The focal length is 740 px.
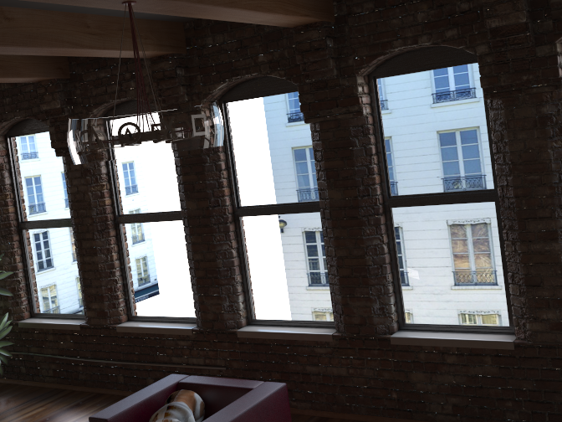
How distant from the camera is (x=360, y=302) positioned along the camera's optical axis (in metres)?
5.84

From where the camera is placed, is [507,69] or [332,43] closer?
[507,69]

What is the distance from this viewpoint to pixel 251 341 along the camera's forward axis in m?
6.49

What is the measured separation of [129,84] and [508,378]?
160 inches

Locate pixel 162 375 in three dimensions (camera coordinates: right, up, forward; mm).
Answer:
(-1108, -1536, 7128)

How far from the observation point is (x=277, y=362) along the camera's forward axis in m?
6.38

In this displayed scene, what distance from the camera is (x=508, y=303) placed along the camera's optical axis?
5.36 m

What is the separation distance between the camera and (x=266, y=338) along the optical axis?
640 cm

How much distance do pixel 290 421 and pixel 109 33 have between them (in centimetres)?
315

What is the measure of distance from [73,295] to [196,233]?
202cm

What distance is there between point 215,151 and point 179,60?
2.73 feet

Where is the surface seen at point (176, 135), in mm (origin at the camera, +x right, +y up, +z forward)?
(-505, 368, 3600)

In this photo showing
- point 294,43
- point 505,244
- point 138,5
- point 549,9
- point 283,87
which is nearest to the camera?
point 138,5

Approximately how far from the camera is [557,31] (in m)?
4.68

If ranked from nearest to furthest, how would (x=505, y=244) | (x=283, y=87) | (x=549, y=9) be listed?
(x=549, y=9) → (x=505, y=244) → (x=283, y=87)

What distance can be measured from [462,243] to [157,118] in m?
2.82

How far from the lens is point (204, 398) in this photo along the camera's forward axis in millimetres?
5511

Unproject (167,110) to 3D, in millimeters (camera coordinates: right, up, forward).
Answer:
(-548, 488, 3582)

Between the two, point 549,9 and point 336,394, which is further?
point 336,394

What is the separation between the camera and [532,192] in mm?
4976

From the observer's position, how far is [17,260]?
8184mm

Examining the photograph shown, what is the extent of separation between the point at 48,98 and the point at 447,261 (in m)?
4.05
